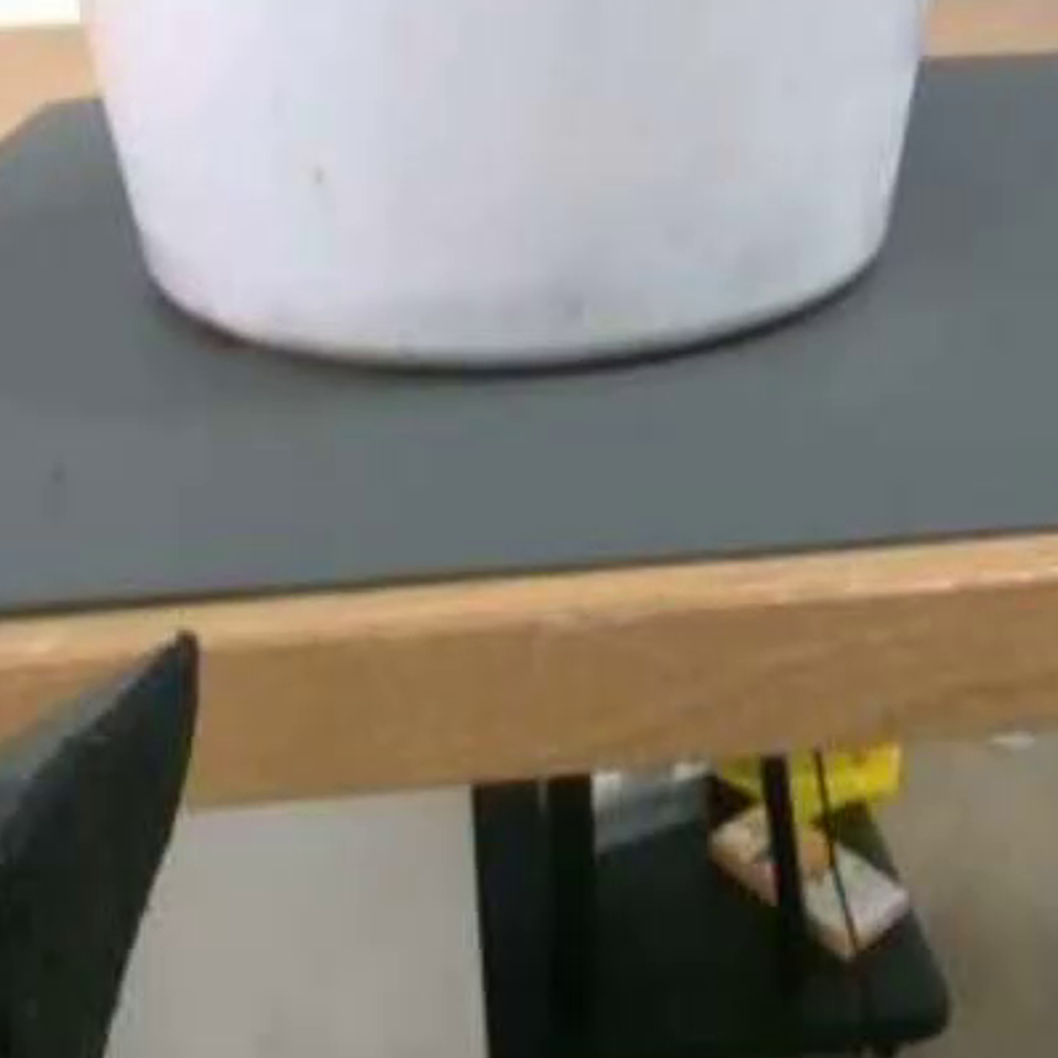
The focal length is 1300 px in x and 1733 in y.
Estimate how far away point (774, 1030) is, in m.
1.220
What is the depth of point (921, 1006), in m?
1.239
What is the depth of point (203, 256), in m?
0.276
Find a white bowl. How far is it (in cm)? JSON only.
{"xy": [506, 59], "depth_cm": 24.4}
